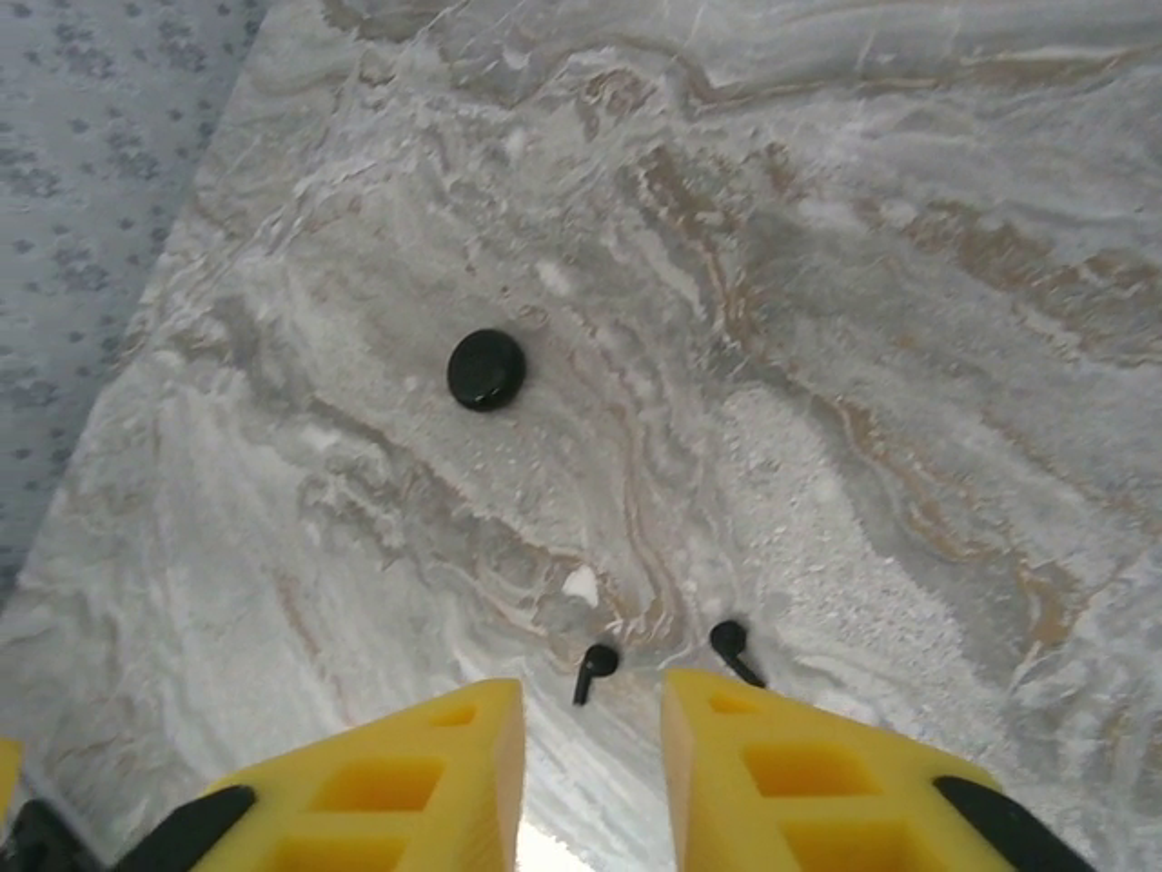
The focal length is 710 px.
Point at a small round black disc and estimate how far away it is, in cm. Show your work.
Location: (485, 364)
Endpoints: (467, 408), (504, 334)
Span in pixels = √((504 - 467)² + (408 - 334)²) = 83 px
True span ≈ 4.6 cm
Distance = focal length × true span / span in pixels = 710 × 4.6 / 83 = 39.3 cm
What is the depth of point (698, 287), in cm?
36.9
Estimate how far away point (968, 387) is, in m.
0.295
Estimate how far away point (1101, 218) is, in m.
0.287
